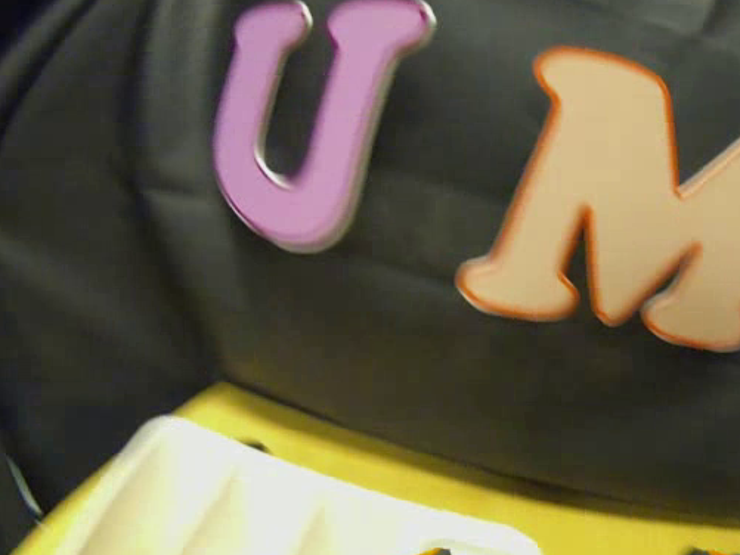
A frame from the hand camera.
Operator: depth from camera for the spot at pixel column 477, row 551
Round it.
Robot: Approximately 0.30 meters.
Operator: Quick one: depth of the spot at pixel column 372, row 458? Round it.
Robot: It's roughly 0.67 meters from the lens.
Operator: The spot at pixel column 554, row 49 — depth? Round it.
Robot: That's 0.38 meters.
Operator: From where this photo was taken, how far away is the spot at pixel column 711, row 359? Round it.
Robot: 0.42 meters, roughly.
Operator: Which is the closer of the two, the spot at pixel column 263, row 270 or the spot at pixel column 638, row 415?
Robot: The nearer one is the spot at pixel column 638, row 415.
